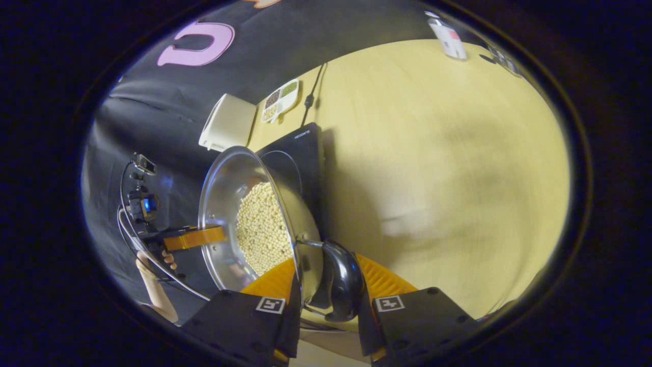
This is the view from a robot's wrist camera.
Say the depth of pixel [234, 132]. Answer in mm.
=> 457
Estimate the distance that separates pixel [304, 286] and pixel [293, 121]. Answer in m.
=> 0.407
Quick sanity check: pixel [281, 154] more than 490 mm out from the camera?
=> no
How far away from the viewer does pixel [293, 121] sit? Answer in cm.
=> 38.9
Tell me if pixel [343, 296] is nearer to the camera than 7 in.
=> yes
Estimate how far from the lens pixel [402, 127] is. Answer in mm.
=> 233
